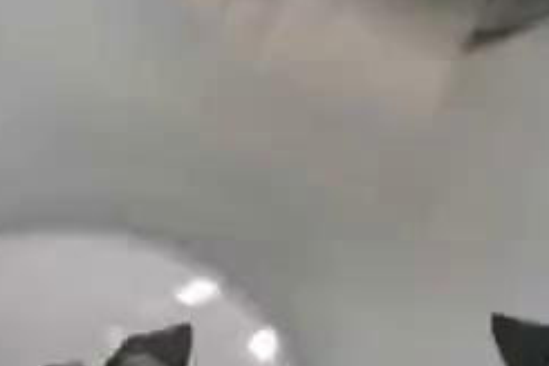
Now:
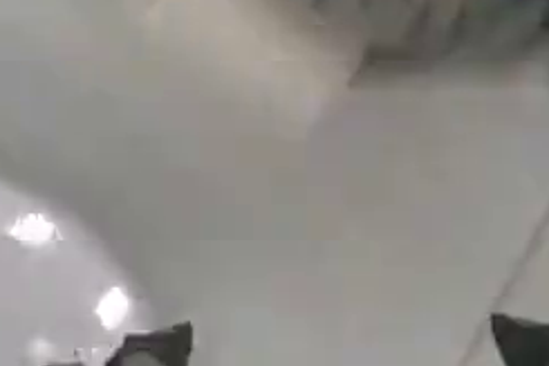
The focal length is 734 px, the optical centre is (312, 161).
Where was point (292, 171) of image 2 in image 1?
[383, 170]
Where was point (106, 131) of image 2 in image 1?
[203, 171]
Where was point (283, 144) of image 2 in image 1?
[369, 146]
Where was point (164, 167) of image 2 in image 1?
[264, 193]
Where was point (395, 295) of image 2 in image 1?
[506, 267]
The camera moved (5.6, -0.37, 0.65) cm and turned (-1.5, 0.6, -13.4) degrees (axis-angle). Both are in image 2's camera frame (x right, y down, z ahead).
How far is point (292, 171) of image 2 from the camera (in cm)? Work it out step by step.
Match in image 1: (383, 170)
Lens distortion: small
With the camera's turn undone = (383, 170) rotated by (1.5, -0.6, 13.4) degrees = (374, 166)
Shift in x = 374 − 292 = 82 px
Pixels from centre = 374 − 312 = 62 px
Depth = (focal length × move right − pixels from centre × move ahead) / shift = (734 × 5.6 − 62 × 0.65) / 82 = (4110.4 − 40.3) / 82 = 4070.1 / 82 = 49.6 cm
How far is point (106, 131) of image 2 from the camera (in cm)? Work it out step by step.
Match in image 1: (203, 171)
Lens distortion: small
With the camera's turn undone = (203, 171) rotated by (1.5, -0.6, 13.4) degrees = (198, 125)
Shift in x = 198 − 106 = 92 px
Pixels from centre = 198 − 312 = -114 px
Depth = (focal length × move right − pixels from centre × move ahead) / shift = (734 × 5.6 − (-114) × 0.65) / 92 = (4110.4 − (-74.1)) / 92 = 4184.5 / 92 = 45.5 cm
